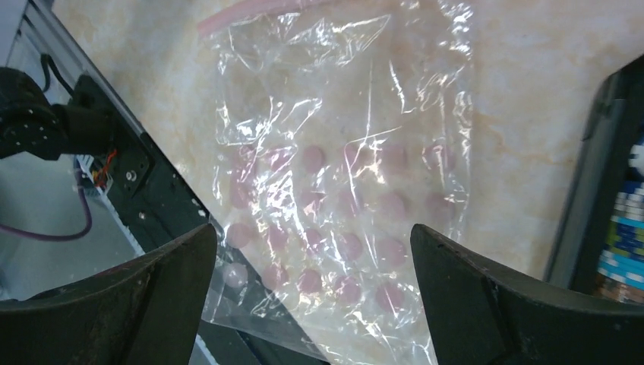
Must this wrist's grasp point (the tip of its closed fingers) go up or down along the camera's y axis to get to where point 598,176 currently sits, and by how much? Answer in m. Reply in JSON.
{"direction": "up", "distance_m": 0.025}

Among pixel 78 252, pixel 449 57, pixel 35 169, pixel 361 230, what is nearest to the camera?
pixel 449 57

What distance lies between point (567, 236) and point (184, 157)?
385 millimetres

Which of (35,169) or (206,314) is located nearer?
(206,314)

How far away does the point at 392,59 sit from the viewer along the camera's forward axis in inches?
11.17

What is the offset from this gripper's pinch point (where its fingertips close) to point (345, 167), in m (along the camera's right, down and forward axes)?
(0.025, -0.036, 0.159)

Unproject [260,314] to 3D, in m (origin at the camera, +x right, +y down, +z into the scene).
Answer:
(-0.068, 0.141, 0.356)

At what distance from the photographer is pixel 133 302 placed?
0.081 metres

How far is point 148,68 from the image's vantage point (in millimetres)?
423

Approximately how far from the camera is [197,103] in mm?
387

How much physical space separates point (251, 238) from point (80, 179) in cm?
32.5

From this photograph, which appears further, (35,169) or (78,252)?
(35,169)

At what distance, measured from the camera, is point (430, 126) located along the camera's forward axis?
27.2cm

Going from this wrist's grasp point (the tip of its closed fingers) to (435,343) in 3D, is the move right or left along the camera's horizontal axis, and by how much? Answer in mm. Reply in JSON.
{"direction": "right", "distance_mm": 45}

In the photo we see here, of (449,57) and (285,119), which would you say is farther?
(285,119)

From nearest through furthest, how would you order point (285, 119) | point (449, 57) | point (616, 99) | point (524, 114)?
1. point (616, 99)
2. point (524, 114)
3. point (449, 57)
4. point (285, 119)

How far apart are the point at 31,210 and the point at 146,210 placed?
30.6 centimetres

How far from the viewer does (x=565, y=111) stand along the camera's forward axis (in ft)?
0.757

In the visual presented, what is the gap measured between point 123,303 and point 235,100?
314mm

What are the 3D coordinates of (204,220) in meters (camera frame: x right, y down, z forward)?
(-0.139, 0.042, 0.388)

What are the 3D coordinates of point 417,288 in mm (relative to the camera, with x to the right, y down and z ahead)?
(82, 90, 283)

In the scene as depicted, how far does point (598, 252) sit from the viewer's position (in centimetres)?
18.5

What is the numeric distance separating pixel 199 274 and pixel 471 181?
0.713 feet

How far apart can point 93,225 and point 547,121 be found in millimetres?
574

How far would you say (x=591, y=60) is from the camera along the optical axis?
223 mm

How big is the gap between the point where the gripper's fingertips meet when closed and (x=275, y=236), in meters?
0.205

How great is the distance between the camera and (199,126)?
387 mm
